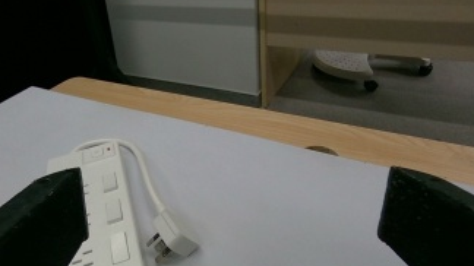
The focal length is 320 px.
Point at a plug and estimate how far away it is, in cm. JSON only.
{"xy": [173, 241], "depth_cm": 25.6}
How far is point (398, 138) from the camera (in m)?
0.398
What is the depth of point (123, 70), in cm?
190.0
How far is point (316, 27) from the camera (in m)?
1.291
